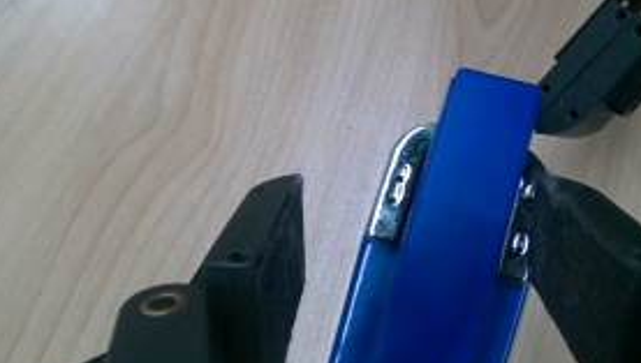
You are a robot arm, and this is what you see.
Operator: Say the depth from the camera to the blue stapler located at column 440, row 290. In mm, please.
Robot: Around 120 mm.
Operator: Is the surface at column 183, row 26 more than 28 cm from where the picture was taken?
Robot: no
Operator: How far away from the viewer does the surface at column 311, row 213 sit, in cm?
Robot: That's 18.7 cm.
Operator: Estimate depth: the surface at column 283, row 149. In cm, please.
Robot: 19.8 cm or so.
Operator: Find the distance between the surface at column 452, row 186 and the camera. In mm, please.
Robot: The camera is 123 mm from the surface at column 452, row 186.
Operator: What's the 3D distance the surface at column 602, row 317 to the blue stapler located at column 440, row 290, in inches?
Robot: Roughly 2.0 in.
